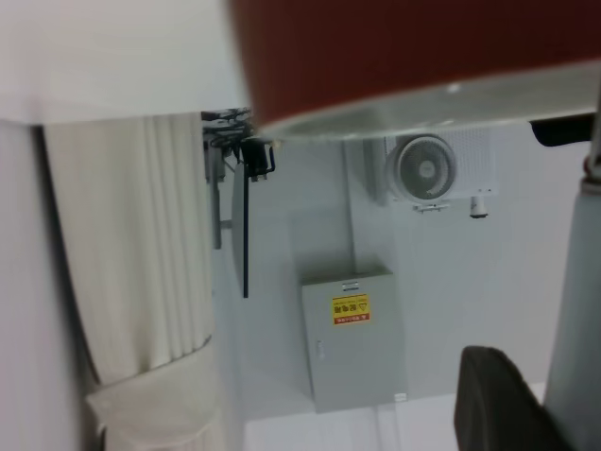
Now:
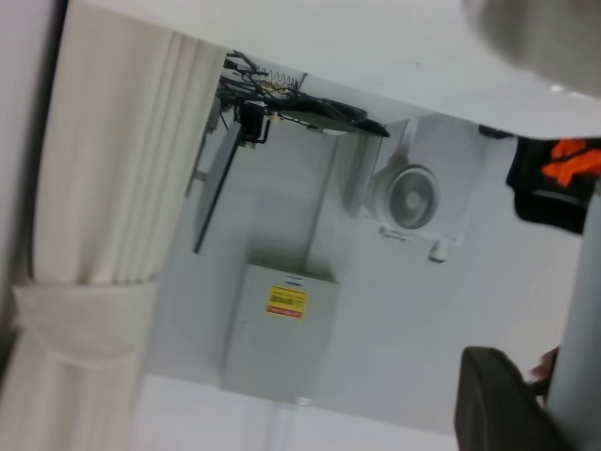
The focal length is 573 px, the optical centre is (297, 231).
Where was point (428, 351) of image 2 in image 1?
[505, 307]
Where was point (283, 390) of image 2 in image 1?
[379, 393]
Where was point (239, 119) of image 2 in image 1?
[242, 159]
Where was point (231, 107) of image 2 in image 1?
[232, 150]
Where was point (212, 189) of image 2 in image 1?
[240, 233]
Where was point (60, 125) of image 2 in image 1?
[74, 238]
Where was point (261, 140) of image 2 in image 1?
[270, 169]
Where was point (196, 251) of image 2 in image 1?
[245, 296]
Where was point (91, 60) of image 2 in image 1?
[81, 171]
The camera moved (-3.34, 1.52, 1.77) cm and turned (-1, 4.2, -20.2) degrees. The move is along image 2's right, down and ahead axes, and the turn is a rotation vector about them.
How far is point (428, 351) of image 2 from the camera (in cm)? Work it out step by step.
In image 1: (505, 307)
Lens distortion: small
Corrected for the turn = (505, 307) rotated by (1, -4.2, 20.2) degrees = (423, 354)
Parallax in x = 423 - 428 = -5 px, too small to triangulate
Depth ~ 350.5 cm
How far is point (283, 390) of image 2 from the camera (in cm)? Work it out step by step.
In image 1: (379, 393)
Lens distortion: small
Corrected for the turn = (379, 393) rotated by (1, -4.2, 20.2) degrees = (279, 393)
Parallax in x = 279 - 283 = -4 px, too small to triangulate
Depth ~ 354.3 cm
